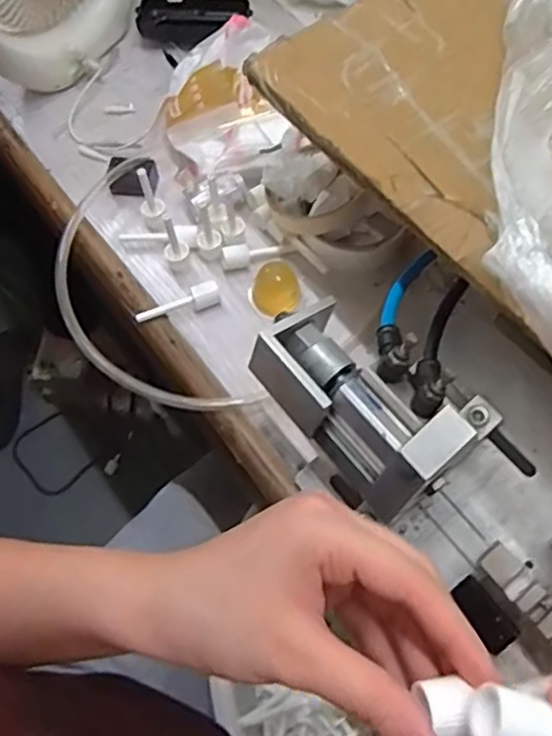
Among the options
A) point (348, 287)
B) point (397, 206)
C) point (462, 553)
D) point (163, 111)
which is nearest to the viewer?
point (397, 206)

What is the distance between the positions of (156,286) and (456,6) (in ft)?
0.982

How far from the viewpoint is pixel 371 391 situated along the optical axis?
0.365m

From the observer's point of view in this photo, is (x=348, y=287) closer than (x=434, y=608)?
No

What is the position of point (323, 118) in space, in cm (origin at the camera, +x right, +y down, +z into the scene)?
(2.9, -15.4, 37.8)

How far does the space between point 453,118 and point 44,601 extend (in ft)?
1.096

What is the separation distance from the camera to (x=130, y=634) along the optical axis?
257 millimetres

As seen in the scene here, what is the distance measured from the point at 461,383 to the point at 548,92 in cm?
17.5

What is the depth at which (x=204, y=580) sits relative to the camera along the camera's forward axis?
25.4cm

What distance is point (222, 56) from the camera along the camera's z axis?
0.525 m

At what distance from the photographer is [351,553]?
0.797 ft

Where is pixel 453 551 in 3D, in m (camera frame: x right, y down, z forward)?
(0.103, 0.103, 0.391)

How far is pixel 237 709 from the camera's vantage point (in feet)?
1.809

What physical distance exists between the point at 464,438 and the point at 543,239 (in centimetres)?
11.0

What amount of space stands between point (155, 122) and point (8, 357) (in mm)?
794

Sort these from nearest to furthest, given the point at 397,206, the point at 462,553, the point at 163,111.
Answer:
the point at 397,206
the point at 462,553
the point at 163,111

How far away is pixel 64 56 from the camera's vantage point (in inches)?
22.81

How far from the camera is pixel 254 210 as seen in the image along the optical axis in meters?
0.514

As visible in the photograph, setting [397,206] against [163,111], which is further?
[163,111]

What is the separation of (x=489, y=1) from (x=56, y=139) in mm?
384

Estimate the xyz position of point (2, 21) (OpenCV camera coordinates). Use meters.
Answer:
(-0.239, -0.305, 0.530)

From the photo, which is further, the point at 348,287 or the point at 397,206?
the point at 348,287

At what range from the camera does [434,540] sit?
396 millimetres
